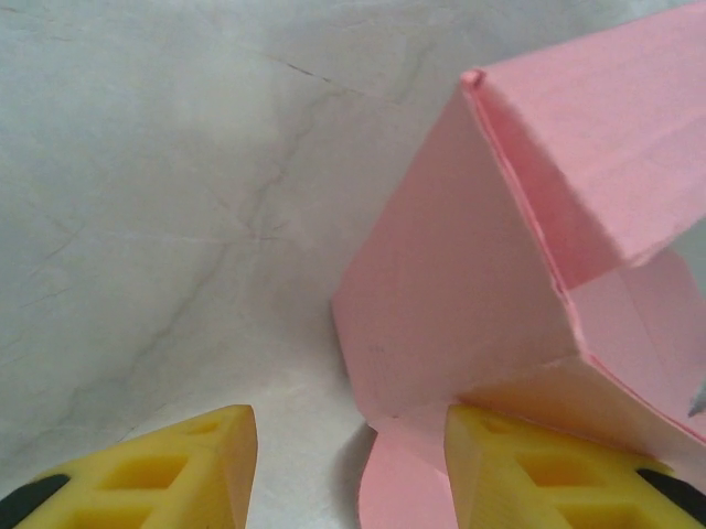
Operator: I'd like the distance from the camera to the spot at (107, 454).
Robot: 0.069 m
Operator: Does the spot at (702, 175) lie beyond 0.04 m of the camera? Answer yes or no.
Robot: yes
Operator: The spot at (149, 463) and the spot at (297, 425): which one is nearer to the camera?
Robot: the spot at (149, 463)
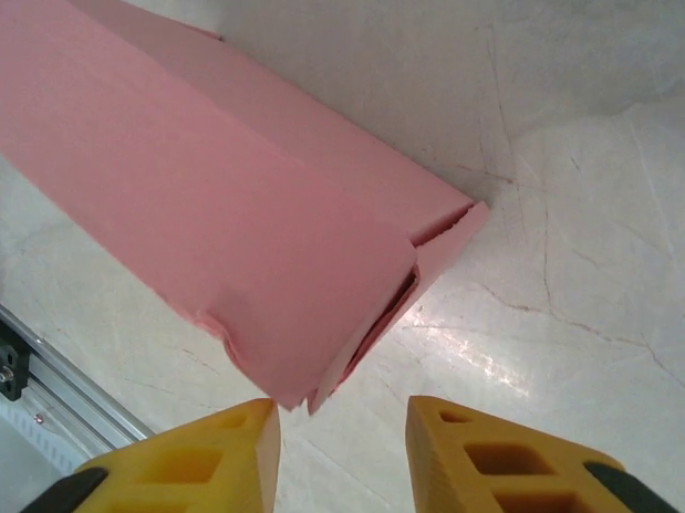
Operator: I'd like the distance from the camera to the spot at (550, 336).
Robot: 0.183 m
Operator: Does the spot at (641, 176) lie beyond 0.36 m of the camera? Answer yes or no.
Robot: no
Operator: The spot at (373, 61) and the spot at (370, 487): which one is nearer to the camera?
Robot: the spot at (373, 61)
